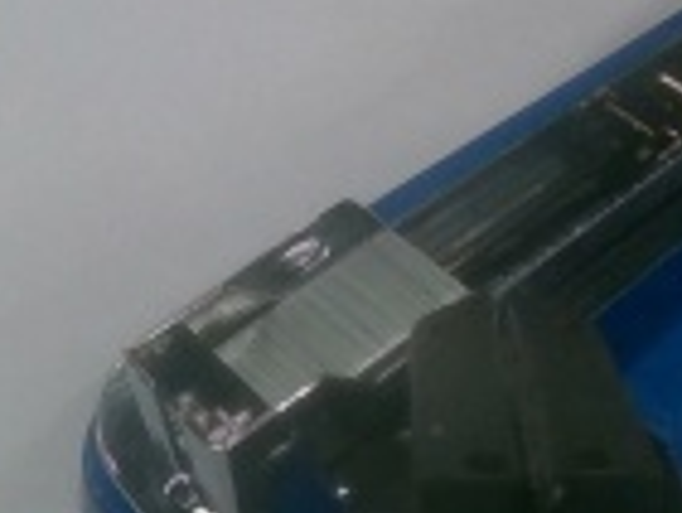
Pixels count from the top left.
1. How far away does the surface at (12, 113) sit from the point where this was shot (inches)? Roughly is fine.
7in
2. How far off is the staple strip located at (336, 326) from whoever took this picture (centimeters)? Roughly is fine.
9cm
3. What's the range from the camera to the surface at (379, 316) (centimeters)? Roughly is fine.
9cm
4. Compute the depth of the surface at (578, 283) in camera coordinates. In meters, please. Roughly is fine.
0.11m
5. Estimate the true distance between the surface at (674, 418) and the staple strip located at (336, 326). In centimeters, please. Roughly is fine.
5cm
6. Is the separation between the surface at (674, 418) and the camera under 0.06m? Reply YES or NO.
NO
